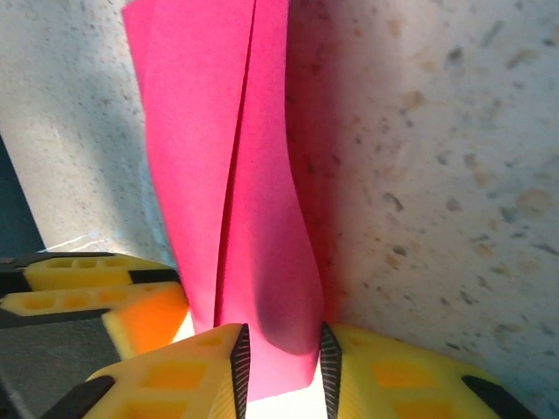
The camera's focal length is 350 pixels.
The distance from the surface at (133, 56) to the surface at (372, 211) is 10.2 centimeters.
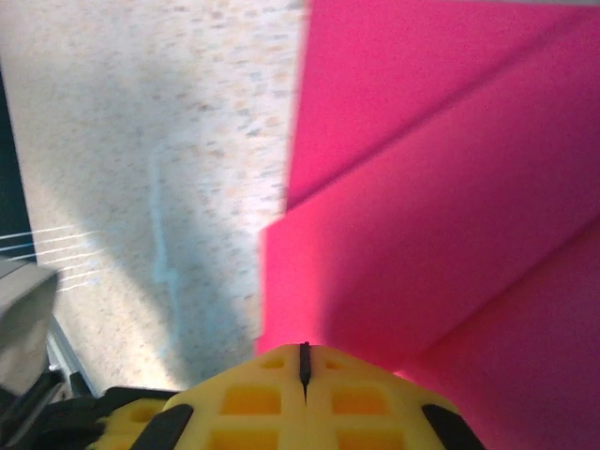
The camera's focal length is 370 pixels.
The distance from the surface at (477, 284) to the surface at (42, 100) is 37.7 centimeters.
